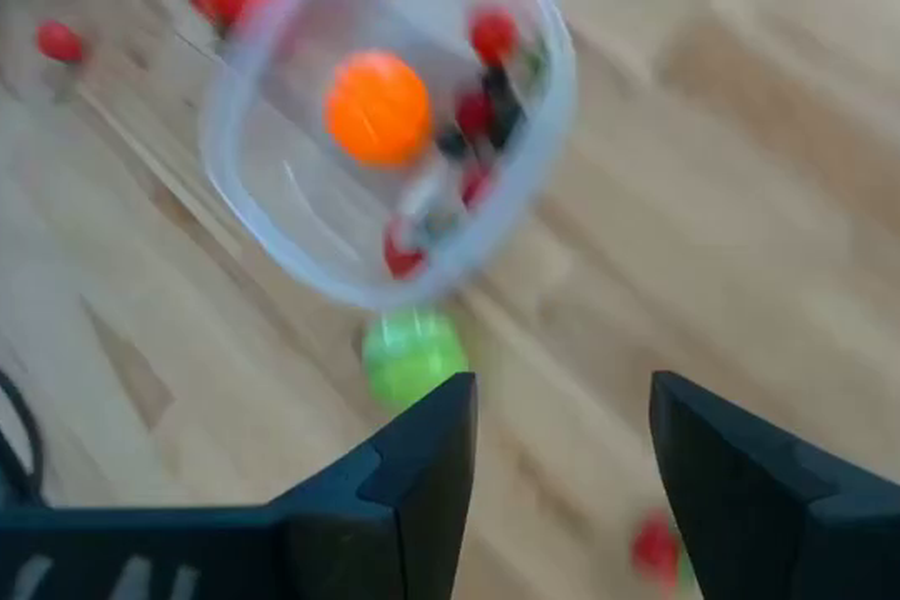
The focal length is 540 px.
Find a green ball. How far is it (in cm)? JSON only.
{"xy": [414, 350], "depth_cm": 23.9}
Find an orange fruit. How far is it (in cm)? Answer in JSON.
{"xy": [377, 100], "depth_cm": 25.8}
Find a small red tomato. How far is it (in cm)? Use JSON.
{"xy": [59, 40], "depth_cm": 37.3}
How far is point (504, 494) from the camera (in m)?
0.268
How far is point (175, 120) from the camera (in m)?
0.351
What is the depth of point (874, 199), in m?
0.221
